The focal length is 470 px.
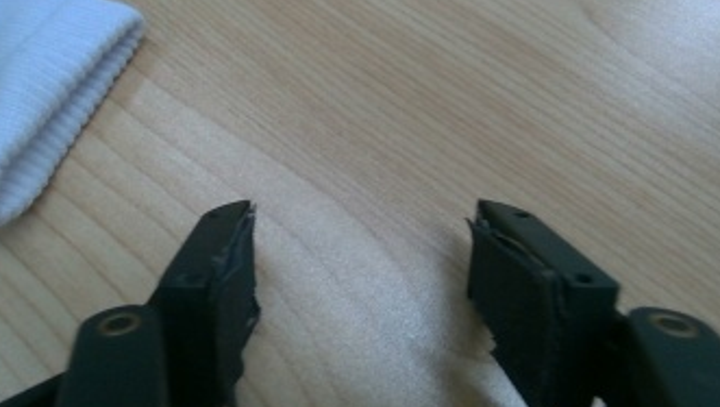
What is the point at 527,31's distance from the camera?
145 mm

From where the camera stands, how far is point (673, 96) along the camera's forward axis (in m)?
0.138

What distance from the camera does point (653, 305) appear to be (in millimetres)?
113

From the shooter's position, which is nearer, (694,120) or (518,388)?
(518,388)

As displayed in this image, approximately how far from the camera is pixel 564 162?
127 millimetres

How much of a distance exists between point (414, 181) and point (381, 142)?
0.014m

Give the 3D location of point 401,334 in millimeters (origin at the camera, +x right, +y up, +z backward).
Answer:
(9, -29, -106)

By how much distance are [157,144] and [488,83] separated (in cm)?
9.2

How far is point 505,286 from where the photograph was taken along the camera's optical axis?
0.080 metres

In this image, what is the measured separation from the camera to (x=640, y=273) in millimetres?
116

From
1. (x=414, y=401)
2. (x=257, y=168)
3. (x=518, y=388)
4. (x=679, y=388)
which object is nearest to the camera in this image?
(x=679, y=388)

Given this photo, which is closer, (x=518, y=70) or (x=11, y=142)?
(x=11, y=142)

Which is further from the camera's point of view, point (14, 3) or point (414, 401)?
point (14, 3)

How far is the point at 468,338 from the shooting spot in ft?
0.351

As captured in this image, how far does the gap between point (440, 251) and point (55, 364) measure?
0.299ft

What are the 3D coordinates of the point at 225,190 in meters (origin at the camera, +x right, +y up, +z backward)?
(-0.034, 0.003, -0.118)

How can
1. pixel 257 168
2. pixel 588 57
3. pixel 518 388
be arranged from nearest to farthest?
pixel 518 388 → pixel 257 168 → pixel 588 57

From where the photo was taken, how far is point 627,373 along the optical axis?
0.214 ft

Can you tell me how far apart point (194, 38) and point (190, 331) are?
0.101 m

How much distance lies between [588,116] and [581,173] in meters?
0.018

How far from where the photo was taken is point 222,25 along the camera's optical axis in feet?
0.458

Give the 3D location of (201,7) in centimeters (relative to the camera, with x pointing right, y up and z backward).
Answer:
(-4.9, 6.0, -14.2)
